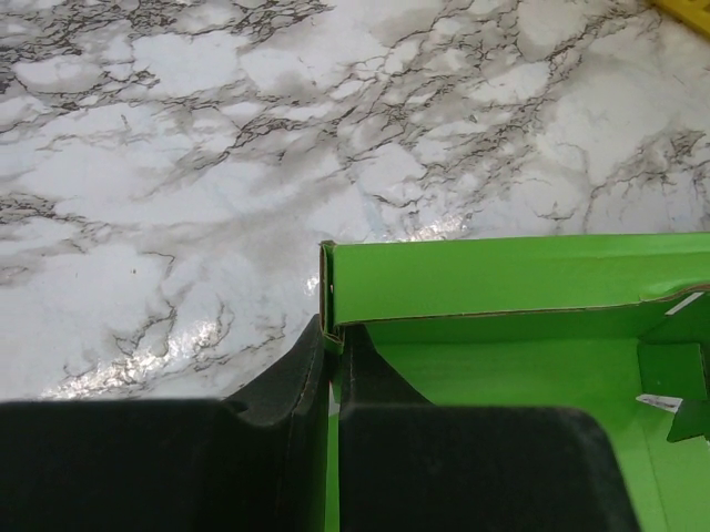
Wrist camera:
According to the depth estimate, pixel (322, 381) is 9.2 centimeters from the camera.
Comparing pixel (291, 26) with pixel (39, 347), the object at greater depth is pixel (291, 26).
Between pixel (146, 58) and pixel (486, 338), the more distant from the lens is pixel (146, 58).
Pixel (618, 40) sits 34.3 centimeters from the camera.
